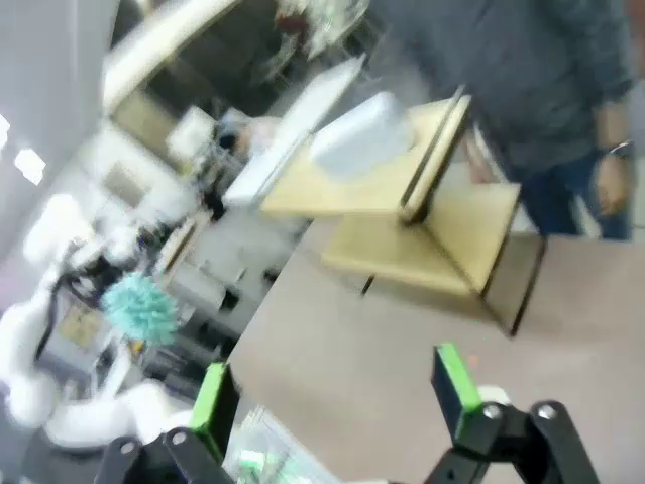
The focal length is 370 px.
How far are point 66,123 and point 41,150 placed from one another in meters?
0.420

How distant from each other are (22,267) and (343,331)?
5.984 meters

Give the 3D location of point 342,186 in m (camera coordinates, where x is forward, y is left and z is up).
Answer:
(0.520, -0.029, 0.080)

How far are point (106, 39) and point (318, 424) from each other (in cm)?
355.7

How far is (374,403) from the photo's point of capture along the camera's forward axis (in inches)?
25.97

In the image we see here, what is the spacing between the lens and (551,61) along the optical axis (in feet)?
1.600

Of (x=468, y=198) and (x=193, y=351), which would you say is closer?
(x=468, y=198)

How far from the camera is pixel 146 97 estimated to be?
189.69 inches

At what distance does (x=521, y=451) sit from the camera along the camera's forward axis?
0.265 feet

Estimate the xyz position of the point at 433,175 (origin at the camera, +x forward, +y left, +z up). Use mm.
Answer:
(392, -125, 75)

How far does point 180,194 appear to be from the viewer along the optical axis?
5.453 m

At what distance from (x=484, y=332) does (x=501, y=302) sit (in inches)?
2.52

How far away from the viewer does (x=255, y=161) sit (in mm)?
2322

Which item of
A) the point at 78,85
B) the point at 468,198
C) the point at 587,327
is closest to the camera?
the point at 587,327

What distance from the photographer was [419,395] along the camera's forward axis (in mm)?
607

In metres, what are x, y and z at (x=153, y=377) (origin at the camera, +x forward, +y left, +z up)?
(2.174, 1.149, -0.915)

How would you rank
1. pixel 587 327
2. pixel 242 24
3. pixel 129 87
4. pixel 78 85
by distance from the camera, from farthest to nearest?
1. pixel 242 24
2. pixel 129 87
3. pixel 78 85
4. pixel 587 327

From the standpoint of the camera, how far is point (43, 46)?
175.2cm

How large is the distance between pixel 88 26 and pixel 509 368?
3287 mm

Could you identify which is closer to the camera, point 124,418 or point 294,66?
point 124,418

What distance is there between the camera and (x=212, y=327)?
2489mm

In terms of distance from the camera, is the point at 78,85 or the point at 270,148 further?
the point at 78,85

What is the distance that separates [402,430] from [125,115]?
567.6 cm
